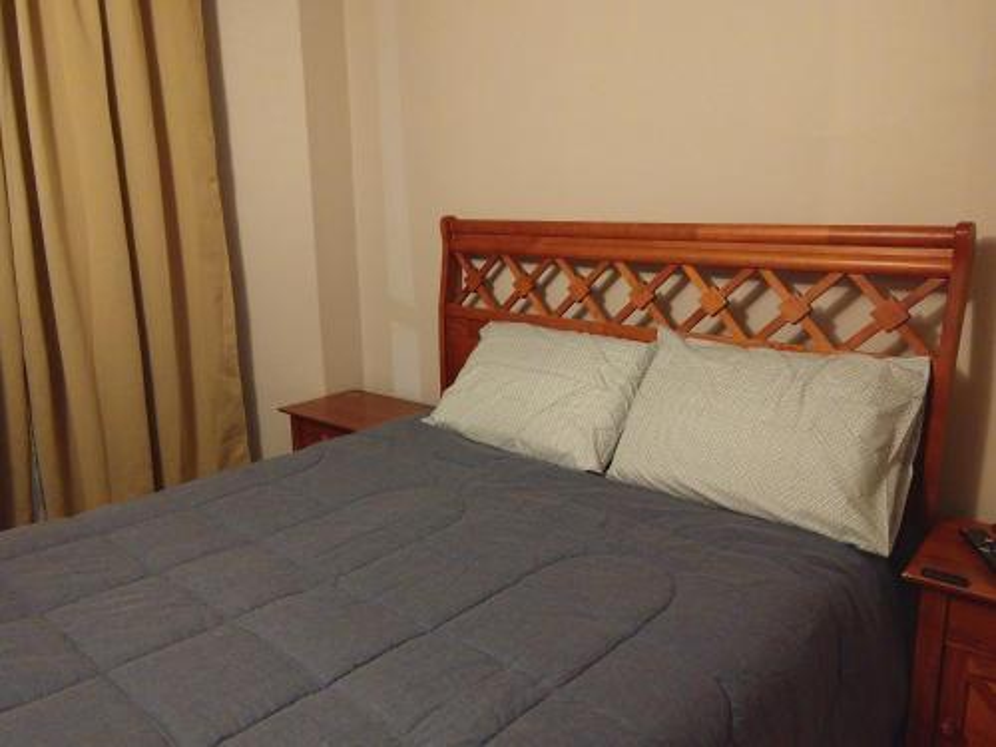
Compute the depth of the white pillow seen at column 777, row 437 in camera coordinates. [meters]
2.47

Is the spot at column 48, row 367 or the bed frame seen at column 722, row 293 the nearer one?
bed frame seen at column 722, row 293

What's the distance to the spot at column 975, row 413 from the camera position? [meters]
2.59

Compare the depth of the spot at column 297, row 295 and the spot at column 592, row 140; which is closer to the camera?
spot at column 592, row 140

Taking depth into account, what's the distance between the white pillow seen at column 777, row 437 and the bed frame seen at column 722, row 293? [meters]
0.50

